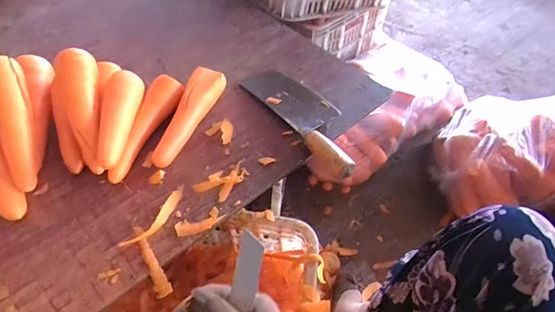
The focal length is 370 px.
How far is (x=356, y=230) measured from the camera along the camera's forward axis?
34.57 inches

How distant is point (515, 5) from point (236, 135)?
159.5 centimetres

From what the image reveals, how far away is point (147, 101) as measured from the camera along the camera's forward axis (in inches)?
21.89

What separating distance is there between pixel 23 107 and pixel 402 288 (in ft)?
1.916

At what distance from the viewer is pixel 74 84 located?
0.522 meters

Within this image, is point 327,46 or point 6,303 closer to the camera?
point 6,303

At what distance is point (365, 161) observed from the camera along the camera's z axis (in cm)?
84.8

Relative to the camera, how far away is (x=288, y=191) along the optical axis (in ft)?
2.982

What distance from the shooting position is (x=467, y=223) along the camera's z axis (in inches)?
17.25

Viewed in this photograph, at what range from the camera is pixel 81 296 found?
1.365 ft

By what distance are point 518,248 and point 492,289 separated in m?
0.052

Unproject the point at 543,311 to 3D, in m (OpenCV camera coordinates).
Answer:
(0.256, 0.150, 0.355)

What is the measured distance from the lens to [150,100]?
559mm

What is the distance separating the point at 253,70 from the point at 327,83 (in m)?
0.138

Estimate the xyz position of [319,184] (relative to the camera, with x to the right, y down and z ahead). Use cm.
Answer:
(10.1, 6.9, 88.9)

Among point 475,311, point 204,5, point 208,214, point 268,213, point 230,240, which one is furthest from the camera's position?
point 204,5

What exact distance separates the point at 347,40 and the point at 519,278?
0.799 metres

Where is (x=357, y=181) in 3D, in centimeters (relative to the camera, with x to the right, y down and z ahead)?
(18.9, 6.1, 86.8)

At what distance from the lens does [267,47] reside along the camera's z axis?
0.716 metres

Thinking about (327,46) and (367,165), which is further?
(327,46)

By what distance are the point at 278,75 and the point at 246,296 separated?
1.481 feet

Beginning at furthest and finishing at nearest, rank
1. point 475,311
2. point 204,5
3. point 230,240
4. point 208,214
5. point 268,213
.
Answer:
point 204,5, point 230,240, point 268,213, point 208,214, point 475,311

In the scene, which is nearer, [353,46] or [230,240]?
[230,240]
